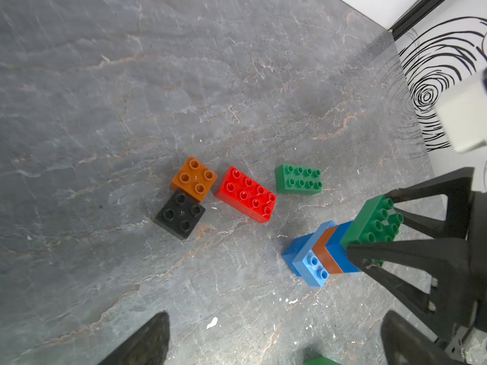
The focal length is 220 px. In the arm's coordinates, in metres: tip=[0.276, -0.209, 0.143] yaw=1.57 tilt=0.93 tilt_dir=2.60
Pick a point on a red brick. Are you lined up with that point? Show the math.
Red brick: at (247, 194)
Going straight down, the gripper lands at: (190, 292)
Gap right in the picture ≈ 0.042 m
Gap up in the picture ≈ 0.090 m
Picture right, in the arm's axes = (cos(yaw), sin(yaw)) = (cos(1.57), sin(1.57)) = (0.001, 1.000)
Picture up, in the arm's axes = (-sin(yaw), cos(yaw)) = (-1.000, 0.001)
Move = gap right × picture right + gap up × picture up = 0.042 × (0.001, 1.000) + 0.090 × (-1.000, 0.001) = (-0.090, 0.042) m
Target = tip + move = (0.276, -0.209) + (-0.090, 0.042) = (0.186, -0.167) m
Length of the move = √((-0.090)² + 0.042²) = 0.099 m
Lined up (within 0.02 m)? 0.099 ≥ 0.02, so no
